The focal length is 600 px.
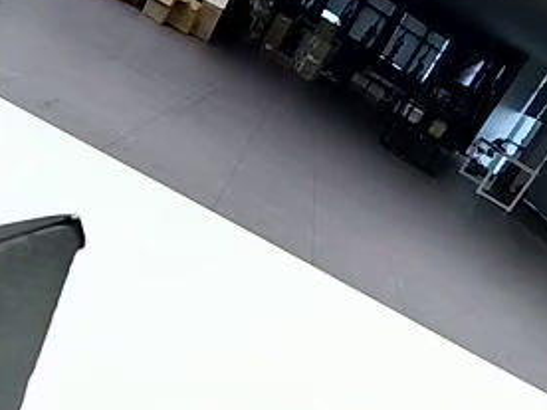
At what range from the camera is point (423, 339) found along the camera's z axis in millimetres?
472

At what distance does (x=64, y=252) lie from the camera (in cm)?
9.8

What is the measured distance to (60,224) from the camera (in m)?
0.099

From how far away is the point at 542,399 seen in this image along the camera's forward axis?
0.485 metres

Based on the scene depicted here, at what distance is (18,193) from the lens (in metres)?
0.381

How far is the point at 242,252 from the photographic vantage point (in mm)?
456
